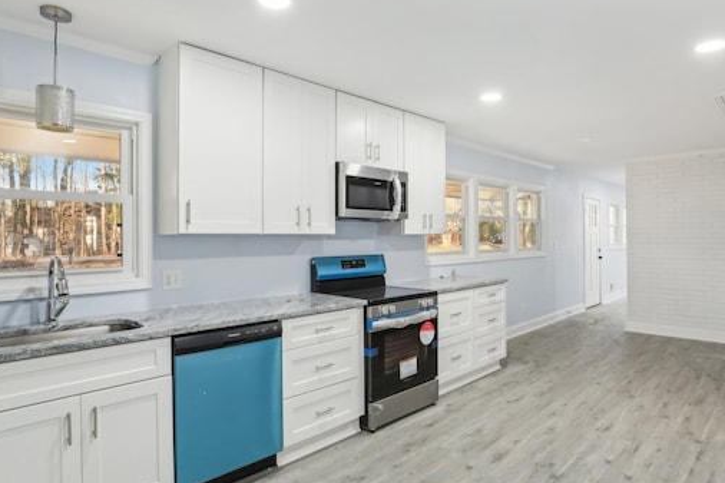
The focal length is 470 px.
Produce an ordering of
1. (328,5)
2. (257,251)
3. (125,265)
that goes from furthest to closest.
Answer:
1. (257,251)
2. (125,265)
3. (328,5)

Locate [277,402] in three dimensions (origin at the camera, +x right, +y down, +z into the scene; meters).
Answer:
(-0.48, 0.91, 2.69)

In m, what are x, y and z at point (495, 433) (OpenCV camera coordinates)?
(0.91, 1.31, 3.18)

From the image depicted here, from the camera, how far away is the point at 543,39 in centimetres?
256

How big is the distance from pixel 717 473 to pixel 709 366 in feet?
8.48

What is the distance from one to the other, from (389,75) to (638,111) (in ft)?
7.65

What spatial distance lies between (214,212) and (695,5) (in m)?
2.70

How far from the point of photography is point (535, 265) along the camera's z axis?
6.58 meters

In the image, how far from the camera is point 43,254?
260cm

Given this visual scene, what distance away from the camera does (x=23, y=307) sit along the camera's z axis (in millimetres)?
2449

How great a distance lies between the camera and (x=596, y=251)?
8.53 metres

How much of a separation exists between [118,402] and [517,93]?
10.6 feet

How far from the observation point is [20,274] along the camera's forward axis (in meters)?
2.46

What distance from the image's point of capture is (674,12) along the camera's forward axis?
7.28 ft

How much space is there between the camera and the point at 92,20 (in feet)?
7.99

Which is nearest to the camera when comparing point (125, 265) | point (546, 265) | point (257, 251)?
point (125, 265)

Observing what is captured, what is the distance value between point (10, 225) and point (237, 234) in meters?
1.15

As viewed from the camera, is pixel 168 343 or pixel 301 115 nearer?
pixel 168 343

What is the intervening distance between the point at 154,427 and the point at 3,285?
1.05 m

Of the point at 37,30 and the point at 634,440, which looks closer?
the point at 37,30

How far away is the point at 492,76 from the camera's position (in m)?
3.16

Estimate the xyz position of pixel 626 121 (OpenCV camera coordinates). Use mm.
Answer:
(2480, -1129, 4301)

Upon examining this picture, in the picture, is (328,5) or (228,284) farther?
(228,284)
